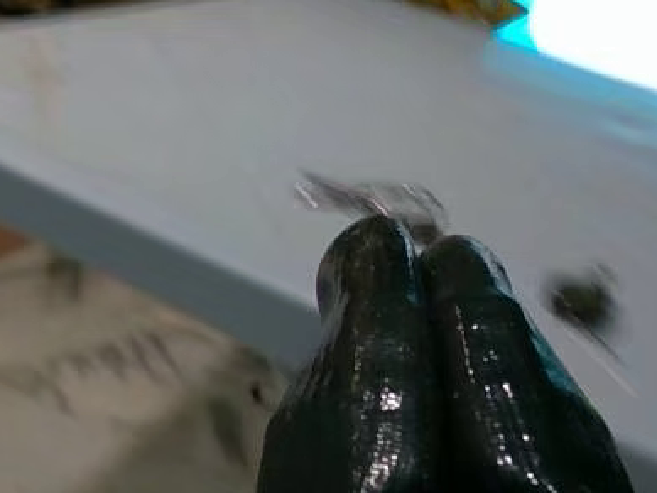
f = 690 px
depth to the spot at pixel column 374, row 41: 0.805 meters
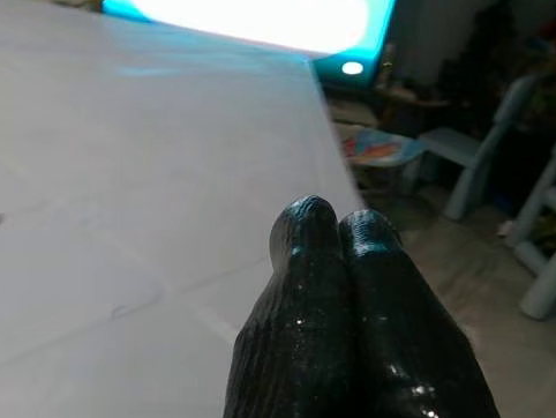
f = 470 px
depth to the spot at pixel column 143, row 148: 0.409 meters
